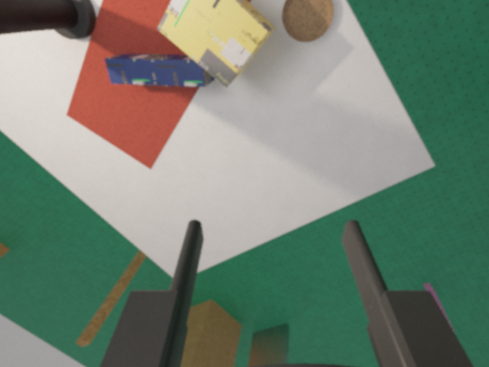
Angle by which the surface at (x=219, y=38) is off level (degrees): 0
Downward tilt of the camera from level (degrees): 55
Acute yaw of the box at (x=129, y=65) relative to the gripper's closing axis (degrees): 1
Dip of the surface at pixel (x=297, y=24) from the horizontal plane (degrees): 1
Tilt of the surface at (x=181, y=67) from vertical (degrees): 90
